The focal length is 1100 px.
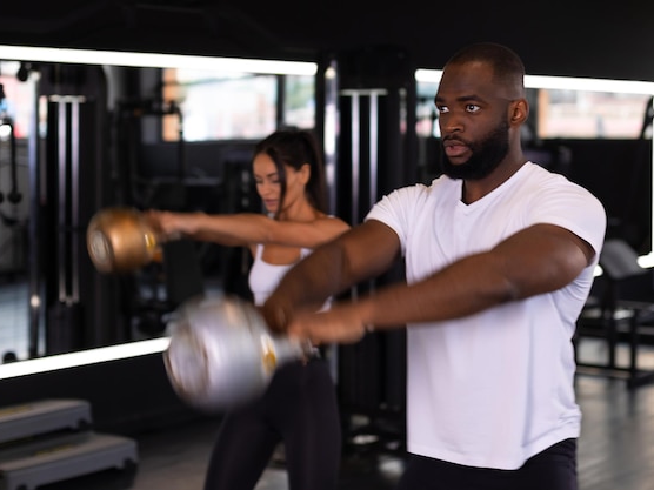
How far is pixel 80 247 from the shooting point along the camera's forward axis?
558 cm

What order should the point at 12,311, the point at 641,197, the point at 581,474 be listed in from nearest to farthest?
the point at 581,474
the point at 641,197
the point at 12,311

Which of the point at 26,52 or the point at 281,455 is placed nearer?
the point at 26,52

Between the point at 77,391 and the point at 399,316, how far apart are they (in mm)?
4036

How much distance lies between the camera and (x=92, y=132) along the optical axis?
5716 millimetres

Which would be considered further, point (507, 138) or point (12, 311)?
point (12, 311)

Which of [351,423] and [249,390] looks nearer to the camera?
[249,390]

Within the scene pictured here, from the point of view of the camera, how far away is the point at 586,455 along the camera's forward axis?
5151 millimetres

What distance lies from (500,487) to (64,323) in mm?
4036

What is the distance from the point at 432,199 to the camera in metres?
2.01

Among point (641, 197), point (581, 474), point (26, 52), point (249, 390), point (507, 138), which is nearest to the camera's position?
point (249, 390)

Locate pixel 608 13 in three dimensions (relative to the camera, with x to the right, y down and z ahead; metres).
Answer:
(1.57, -1.29, 6.12)

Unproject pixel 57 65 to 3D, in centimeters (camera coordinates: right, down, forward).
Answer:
(-136, -91, 550)

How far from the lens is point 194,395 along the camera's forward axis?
155 centimetres

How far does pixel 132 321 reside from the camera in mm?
6861

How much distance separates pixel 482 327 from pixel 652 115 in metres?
5.54

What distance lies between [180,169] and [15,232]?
4.10m

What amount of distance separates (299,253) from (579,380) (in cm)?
443

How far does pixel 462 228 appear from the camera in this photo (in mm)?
1910

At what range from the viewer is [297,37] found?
4921 millimetres

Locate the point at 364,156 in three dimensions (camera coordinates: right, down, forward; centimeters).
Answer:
(17, -40, 495)

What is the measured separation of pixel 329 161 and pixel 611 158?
12.5ft

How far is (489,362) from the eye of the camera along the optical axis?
186 cm
